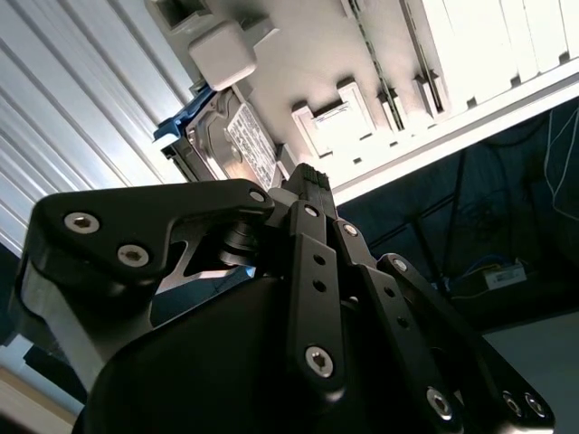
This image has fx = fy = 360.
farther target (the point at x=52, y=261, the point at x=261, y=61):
point at x=261, y=61
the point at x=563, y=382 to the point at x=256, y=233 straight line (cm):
178
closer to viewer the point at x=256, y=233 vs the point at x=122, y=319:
point at x=122, y=319
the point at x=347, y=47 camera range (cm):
31
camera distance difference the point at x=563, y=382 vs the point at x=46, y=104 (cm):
101
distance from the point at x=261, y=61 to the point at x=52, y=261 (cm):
29
